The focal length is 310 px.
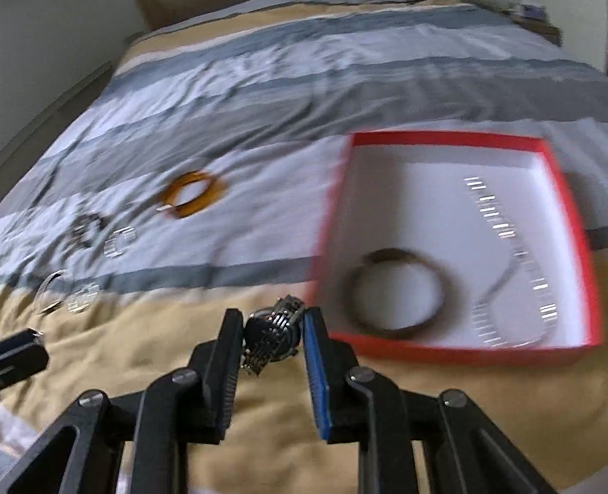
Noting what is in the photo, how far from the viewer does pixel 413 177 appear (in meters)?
0.287

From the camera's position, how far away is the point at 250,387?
0.197 m

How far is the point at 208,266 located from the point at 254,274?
0.155 ft

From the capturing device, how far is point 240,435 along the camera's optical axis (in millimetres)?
174

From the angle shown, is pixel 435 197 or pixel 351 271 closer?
pixel 351 271

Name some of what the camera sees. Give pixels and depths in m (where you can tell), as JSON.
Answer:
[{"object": "sparkling chain", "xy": [506, 238]}, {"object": "brown bangle", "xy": [398, 290]}, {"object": "silver metal watch", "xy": [275, 335], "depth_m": 0.118}, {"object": "red box", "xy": [454, 355], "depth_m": 0.160}]

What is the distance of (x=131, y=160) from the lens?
46.9 cm

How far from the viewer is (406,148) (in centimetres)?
28.9

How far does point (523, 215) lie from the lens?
0.230 metres

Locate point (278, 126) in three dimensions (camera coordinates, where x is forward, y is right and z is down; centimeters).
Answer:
(41.0, -3.4, -16.8)

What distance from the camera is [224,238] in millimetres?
293

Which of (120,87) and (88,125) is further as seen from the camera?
(120,87)

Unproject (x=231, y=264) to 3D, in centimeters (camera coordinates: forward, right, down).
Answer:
(27.2, -6.4, 1.6)

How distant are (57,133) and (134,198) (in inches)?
61.74

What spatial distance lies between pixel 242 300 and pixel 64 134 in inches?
39.99

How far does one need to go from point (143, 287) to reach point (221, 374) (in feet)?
0.773

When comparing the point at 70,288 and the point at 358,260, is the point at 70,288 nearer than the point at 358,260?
No

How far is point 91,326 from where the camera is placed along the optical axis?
25.7cm
